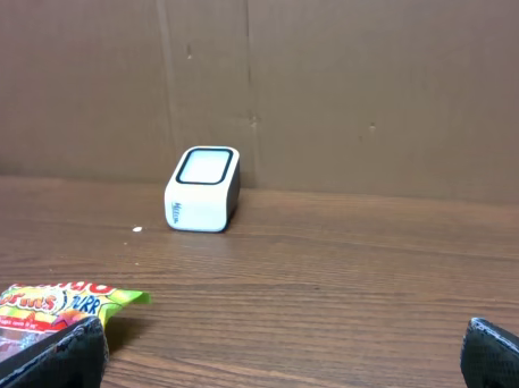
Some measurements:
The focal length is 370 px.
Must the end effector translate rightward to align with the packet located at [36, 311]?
No
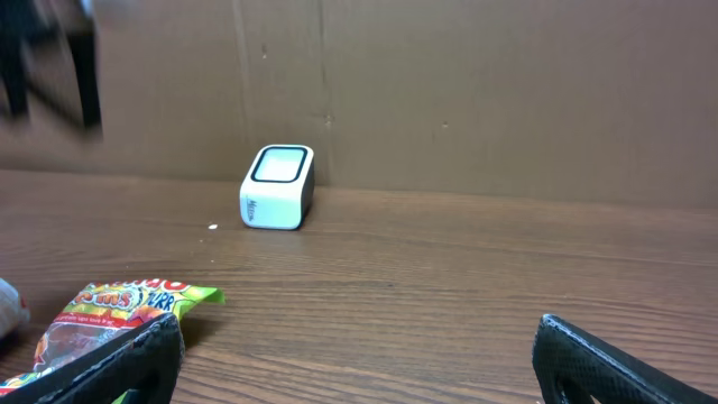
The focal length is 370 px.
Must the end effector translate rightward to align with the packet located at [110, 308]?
No
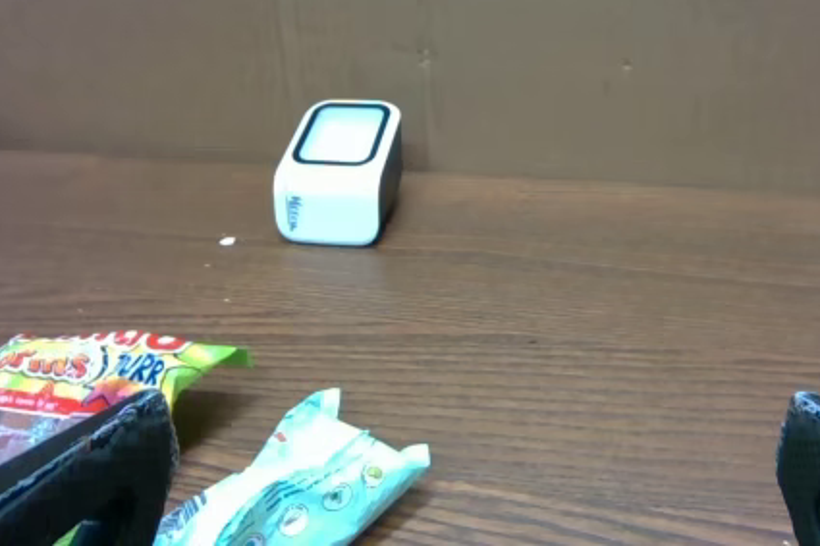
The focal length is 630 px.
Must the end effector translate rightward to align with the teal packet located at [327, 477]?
No
